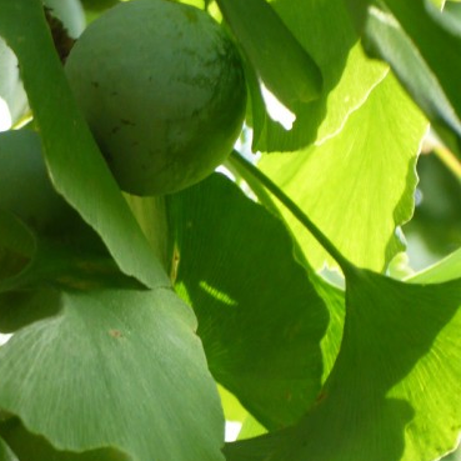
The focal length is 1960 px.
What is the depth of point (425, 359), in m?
0.254
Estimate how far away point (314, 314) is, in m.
0.270
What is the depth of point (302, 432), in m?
0.258
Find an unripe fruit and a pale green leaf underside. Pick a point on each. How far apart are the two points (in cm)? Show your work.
Unripe fruit: pixel (158, 93), depth ~ 24.1 cm
Pale green leaf underside: pixel (118, 382), depth ~ 22.1 cm
Difference across the image ~ 3.6 cm
Depth difference = 24.1 - 22.1 = 2.0 cm
Straight-line distance = sqrt(difference across the image**2 + depth difference**2) = sqrt(3.6**2 + 2.0**2) = 4.1 cm
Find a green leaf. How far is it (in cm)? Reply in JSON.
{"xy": [247, 300], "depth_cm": 27.1}
